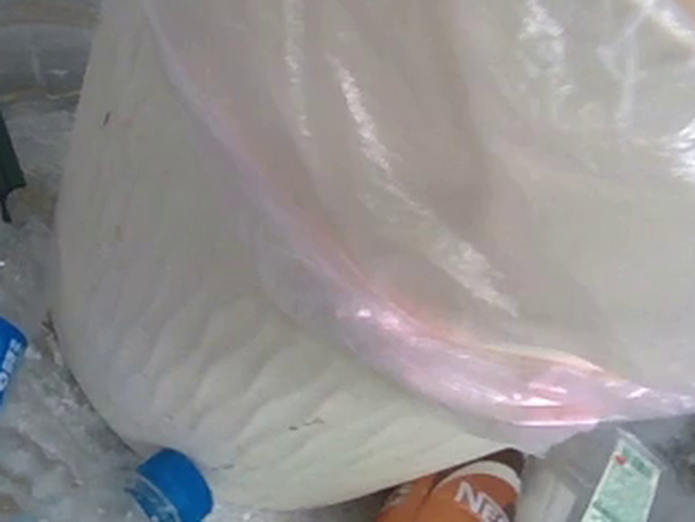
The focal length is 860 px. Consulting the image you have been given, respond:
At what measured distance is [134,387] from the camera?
31.7cm

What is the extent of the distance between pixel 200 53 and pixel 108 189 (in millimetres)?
95

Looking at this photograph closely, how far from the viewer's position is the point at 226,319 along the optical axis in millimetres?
242

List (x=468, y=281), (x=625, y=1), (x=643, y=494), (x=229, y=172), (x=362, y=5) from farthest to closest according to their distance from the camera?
1. (x=643, y=494)
2. (x=229, y=172)
3. (x=468, y=281)
4. (x=362, y=5)
5. (x=625, y=1)

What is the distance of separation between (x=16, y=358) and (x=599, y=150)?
249 mm

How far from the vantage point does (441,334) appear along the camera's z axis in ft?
0.629

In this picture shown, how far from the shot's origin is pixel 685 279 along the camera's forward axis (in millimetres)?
154

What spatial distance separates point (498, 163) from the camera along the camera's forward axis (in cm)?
14.7

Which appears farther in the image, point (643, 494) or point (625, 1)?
point (643, 494)

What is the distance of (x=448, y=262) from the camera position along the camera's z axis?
6.75 inches

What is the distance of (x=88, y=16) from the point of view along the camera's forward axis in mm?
465

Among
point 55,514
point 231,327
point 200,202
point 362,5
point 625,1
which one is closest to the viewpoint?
point 625,1

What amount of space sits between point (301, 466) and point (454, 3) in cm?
20.9

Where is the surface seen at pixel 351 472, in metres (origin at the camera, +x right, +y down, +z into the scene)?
(0.001, 0.076, 0.307)

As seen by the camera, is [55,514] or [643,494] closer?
[55,514]

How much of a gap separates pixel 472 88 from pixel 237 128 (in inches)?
2.44

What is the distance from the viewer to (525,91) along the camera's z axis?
136 mm

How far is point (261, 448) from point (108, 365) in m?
0.072

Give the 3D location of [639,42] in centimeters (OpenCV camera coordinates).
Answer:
(4.0, -3.0, 12.5)

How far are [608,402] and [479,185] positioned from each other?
0.257 feet

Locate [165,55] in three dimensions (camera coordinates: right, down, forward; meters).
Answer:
(-0.042, -0.047, 0.195)

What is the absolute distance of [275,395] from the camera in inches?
10.30

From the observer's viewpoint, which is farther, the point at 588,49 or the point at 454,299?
the point at 454,299
